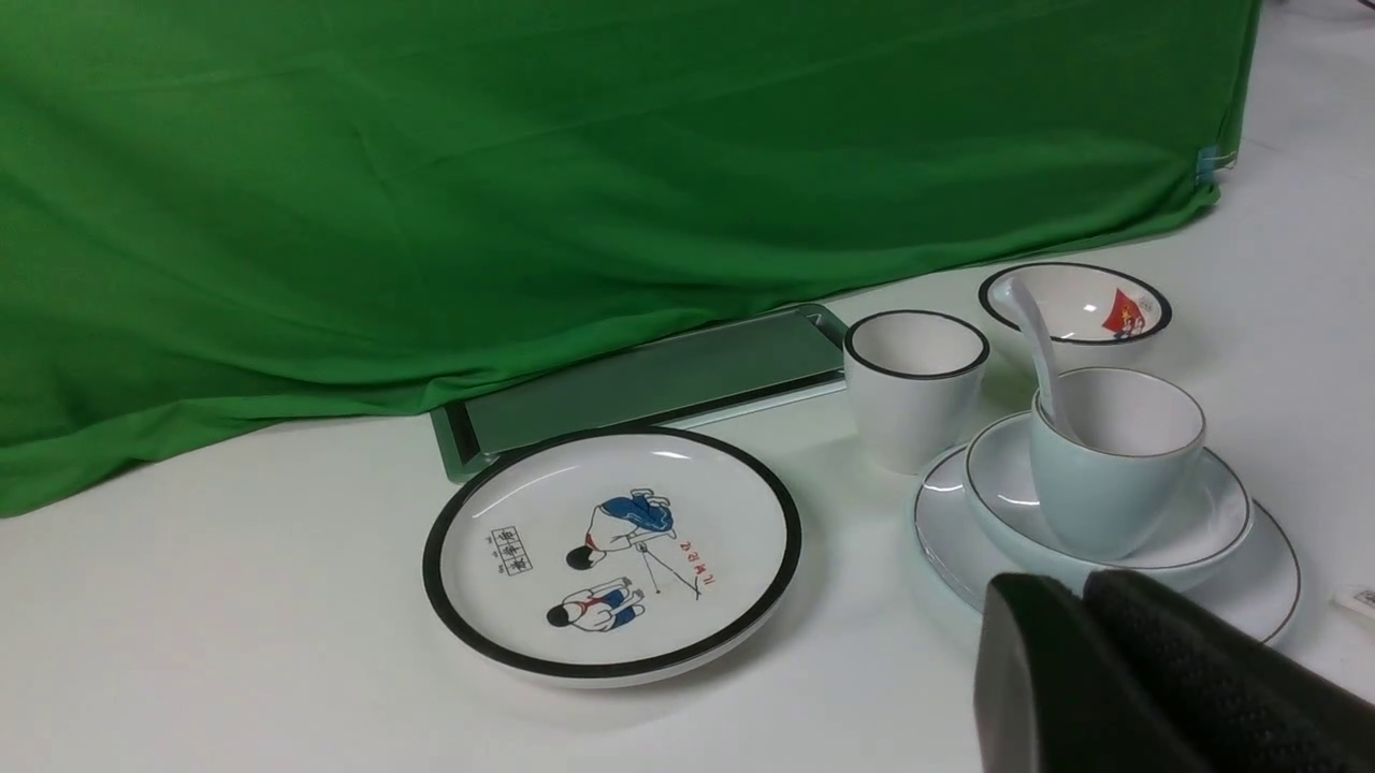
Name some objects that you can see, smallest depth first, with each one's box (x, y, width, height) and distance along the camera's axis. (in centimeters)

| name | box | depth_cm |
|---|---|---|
| light blue cup | [1030, 367, 176, 193] | 44.3 |
| light blue plate | [909, 446, 393, 200] | 45.6 |
| light blue bowl | [964, 412, 290, 182] | 47.4 |
| green cloth | [0, 0, 1260, 514] | 57.6 |

